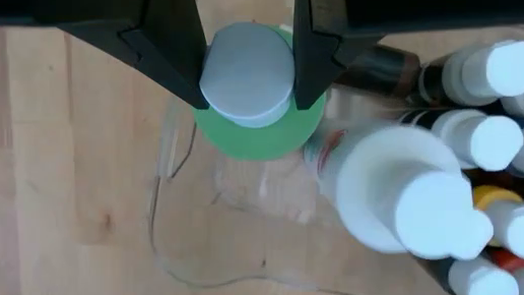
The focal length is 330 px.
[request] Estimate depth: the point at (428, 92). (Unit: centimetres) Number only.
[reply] 19.8
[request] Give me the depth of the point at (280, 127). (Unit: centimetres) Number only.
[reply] 11.0
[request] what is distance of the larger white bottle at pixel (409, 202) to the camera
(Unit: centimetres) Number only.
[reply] 9.7
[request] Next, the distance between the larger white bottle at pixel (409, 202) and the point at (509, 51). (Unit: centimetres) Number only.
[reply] 10.1
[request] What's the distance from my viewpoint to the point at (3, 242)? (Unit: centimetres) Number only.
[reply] 27.1
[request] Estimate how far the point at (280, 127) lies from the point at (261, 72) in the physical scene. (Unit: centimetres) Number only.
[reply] 2.4
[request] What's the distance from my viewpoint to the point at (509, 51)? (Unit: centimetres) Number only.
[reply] 14.2
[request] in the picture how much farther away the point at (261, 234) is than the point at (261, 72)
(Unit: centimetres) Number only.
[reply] 17.3
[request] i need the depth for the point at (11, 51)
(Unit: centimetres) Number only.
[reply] 25.7
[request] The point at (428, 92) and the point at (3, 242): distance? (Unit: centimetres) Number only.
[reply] 33.6
